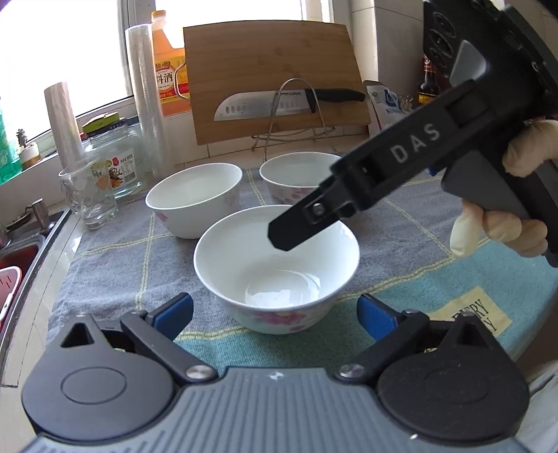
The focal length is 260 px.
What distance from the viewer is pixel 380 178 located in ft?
0.29

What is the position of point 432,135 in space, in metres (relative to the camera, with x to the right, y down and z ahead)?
(0.058, -0.036, 0.080)

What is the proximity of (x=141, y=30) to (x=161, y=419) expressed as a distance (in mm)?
492

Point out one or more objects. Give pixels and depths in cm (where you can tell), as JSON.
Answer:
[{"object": "grey checked cloth", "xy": [105, 265], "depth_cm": 25.1}, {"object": "drinking glass", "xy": [89, 195]}, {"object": "wire rack", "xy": [279, 105]}, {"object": "glass jar", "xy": [115, 160]}]

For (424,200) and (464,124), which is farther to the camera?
(424,200)

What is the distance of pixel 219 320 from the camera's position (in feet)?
0.62

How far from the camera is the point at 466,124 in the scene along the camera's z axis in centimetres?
7.4

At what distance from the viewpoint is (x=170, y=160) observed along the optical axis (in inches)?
17.97

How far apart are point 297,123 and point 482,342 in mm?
449

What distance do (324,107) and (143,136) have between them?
33.7cm

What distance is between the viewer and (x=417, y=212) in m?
0.30

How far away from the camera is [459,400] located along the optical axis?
0.04m

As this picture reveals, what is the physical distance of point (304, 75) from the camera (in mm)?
427

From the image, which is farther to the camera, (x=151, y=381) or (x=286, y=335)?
(x=286, y=335)

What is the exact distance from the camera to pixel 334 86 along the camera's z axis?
0.45 metres

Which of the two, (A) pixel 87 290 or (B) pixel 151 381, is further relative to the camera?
(A) pixel 87 290

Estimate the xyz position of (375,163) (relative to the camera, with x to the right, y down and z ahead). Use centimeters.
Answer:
(3.6, -2.5, 8.9)

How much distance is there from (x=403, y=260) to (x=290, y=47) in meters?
0.43
